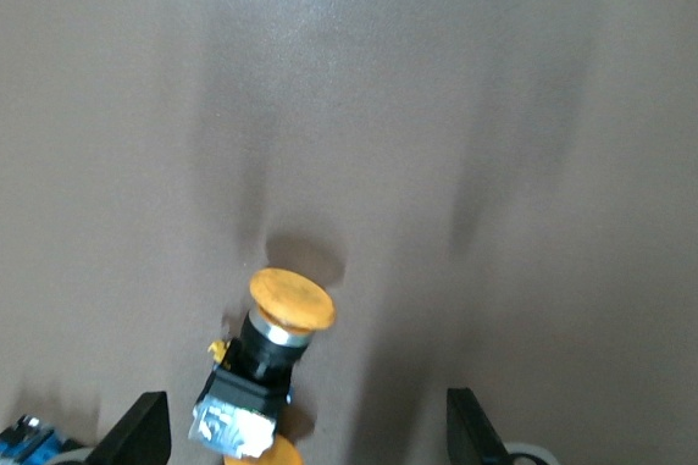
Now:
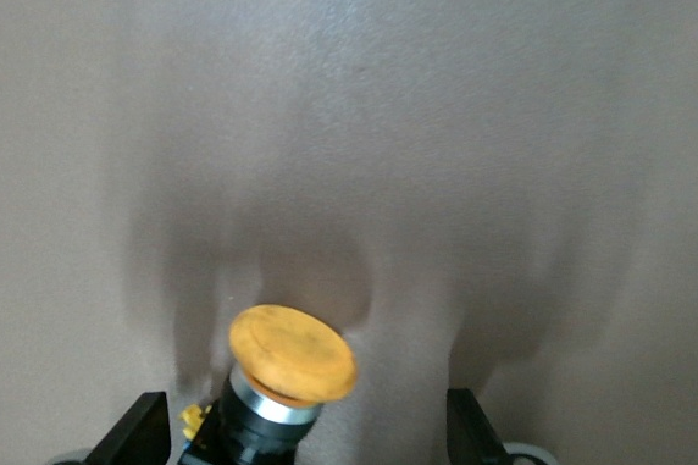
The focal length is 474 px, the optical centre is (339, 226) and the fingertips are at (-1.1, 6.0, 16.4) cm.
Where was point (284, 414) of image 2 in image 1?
[287, 339]
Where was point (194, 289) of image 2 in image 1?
[219, 258]
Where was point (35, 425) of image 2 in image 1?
[96, 361]
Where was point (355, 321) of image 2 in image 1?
[334, 281]
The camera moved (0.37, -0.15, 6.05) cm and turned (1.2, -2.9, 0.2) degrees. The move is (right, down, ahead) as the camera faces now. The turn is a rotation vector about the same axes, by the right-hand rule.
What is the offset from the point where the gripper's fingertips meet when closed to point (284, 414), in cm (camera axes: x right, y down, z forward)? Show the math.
Same point in image 1: (287, 339)
Lens distortion: small
Without the rotation = (287, 339) rotated by (-1.2, 2.9, -0.2) degrees = (311, 349)
Disparity in y = 349 - 414 = -65 px
Pixels from centre = 349 - 226 = 123 px
Depth = (focal length × move down - pixels from centre × move ahead) / disparity = (474 × (-0.15) - 123 × 6.05) / (-65) = (-71.1 - 744.15) / (-65) = -815.25 / (-65) = 12.5 cm
Right of the camera = (x - centre x) × depth / focal length = (284 - 339) × 12.5 / 474 = -1.5 cm
Down from the camera = (y - centre y) × depth / focal length = (414 - 226) × 12.5 / 474 = 5.0 cm
Offset = (right, down, depth) - fingertips = (-1.5, 5.0, 12.5) - (-1.1, 6.0, 16.4) = (-0.4, -1.0, -3.9) cm
Between the fingers? maybe
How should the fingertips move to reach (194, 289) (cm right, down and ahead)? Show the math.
Same point in image 1: (219, 258)
Lens distortion: small
Without the rotation = (219, 258) rotated by (-1.2, 2.9, -0.2) degrees = (244, 268)
Disparity in x = 244 - 194 = 50 px
Pixels from centre = 244 - 339 = -95 px
Depth = (focal length × move right - pixels from centre × move ahead) / disparity = (474 × 0.37 - (-95) × 6.05) / 50 = (175.38 - (-574.75)) / 50 = 750.13 / 50 = 15.0 cm
Right of the camera = (x - centre x) × depth / focal length = (194 - 339) × 15.0 / 474 = -4.6 cm
Down from the camera = (y - centre y) × depth / focal length = (289 - 226) × 15.0 / 474 = 2.0 cm
Offset = (right, down, depth) - fingertips = (-4.6, 2.0, 15.0) - (-1.1, 6.0, 16.4) = (-3.5, -4.0, -1.4) cm
Between the fingers? no
